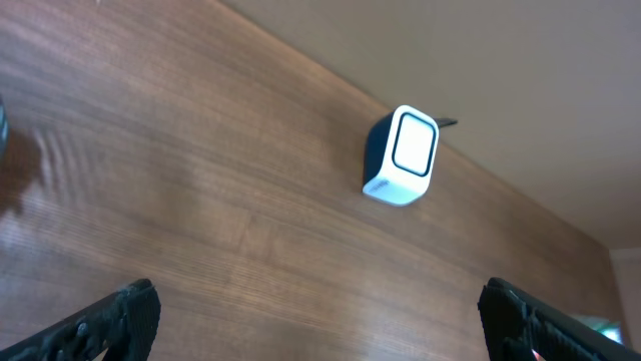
**Can I get the width of the white barcode scanner (m)? Leave out the unit.**
0.105

